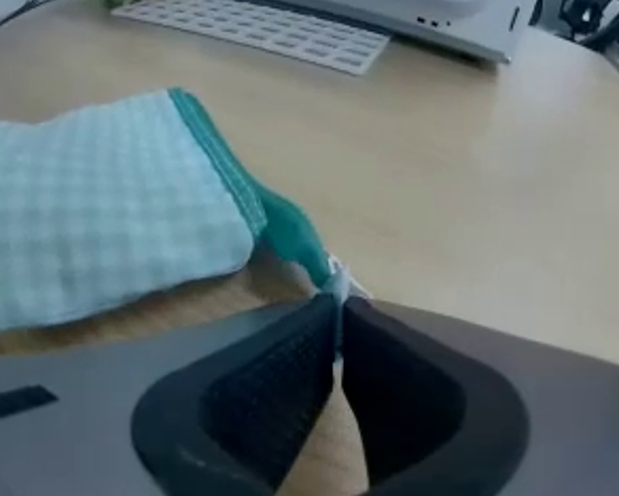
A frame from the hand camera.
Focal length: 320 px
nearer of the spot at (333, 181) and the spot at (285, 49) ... the spot at (333, 181)
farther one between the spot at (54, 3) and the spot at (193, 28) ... the spot at (54, 3)
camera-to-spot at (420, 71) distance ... 28 cm
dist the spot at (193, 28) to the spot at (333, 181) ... 27 cm
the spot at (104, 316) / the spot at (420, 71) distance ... 33 cm
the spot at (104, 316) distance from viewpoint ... 13 cm
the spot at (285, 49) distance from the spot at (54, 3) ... 43 cm
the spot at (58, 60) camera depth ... 24 cm
